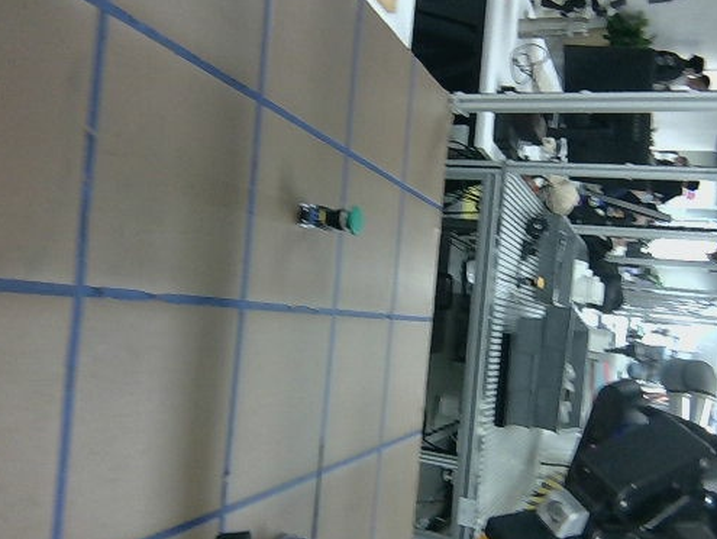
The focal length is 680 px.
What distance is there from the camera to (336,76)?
0.95 meters

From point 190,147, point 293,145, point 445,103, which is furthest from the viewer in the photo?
point 445,103

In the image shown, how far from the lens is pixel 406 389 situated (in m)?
1.31

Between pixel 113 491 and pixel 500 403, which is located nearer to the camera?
pixel 113 491

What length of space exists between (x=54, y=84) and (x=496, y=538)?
45.9 centimetres

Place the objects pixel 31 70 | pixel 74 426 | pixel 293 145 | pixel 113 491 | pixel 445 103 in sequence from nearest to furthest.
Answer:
1. pixel 31 70
2. pixel 74 426
3. pixel 113 491
4. pixel 293 145
5. pixel 445 103

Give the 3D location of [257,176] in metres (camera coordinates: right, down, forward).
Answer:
(-0.116, -0.108, 0.799)

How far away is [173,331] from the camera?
2.250 ft

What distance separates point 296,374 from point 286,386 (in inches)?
1.10

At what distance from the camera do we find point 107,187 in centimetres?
59.8

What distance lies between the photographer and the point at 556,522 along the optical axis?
1.010ft

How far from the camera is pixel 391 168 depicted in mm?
1156

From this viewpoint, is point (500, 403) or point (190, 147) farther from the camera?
point (500, 403)

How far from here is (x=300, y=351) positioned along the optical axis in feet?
3.02

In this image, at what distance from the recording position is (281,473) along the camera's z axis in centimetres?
89.9

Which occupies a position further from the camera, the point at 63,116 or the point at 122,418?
the point at 122,418

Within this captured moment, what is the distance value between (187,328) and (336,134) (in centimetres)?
38.8

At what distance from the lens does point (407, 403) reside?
1324 millimetres

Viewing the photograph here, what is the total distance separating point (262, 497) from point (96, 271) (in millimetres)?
406

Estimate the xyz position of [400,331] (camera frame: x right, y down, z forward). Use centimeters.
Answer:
(7.8, 11.4, 125.4)

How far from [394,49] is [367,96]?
13.9 cm

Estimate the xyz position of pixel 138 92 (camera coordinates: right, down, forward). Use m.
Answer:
(-0.193, -0.156, 0.621)

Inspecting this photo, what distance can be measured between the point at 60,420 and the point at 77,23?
318 millimetres
